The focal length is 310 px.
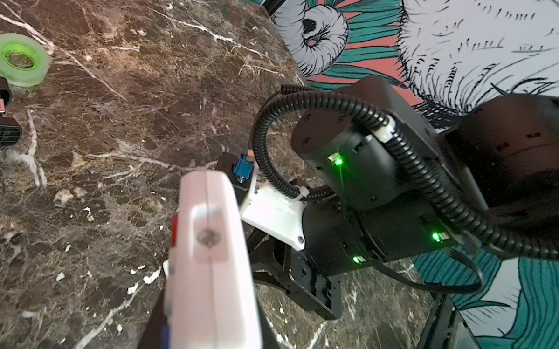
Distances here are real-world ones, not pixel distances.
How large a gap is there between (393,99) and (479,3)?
59.9cm

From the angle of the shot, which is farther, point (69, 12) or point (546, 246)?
point (69, 12)

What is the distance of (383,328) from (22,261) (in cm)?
49.0

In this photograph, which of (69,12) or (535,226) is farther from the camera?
(69,12)

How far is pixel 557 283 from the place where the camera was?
0.699 metres

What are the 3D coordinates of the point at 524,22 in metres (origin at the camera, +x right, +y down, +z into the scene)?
(0.417, -0.256, 0.634)

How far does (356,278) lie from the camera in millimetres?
544

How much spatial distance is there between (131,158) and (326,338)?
30.9cm

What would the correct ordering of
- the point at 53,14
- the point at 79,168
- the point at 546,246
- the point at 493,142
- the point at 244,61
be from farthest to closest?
the point at 244,61 > the point at 53,14 > the point at 79,168 > the point at 493,142 > the point at 546,246

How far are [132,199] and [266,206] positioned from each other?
0.131 metres

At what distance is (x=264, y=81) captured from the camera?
1.987 ft

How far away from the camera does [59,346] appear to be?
207 mm

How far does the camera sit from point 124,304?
252mm

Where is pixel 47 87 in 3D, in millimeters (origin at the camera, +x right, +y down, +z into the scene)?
(-226, -77, 258)

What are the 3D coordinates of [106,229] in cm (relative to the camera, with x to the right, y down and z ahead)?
(-15.3, 4.7, 26.0)

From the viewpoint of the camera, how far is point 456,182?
0.225m

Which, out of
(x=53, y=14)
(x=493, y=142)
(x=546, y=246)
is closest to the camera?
(x=546, y=246)

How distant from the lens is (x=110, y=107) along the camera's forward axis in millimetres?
307

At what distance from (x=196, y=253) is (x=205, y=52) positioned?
491 millimetres

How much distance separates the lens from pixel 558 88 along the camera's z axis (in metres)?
0.633

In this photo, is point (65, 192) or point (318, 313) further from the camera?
point (318, 313)

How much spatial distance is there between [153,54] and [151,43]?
0.81 inches

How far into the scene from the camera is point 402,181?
0.731 feet
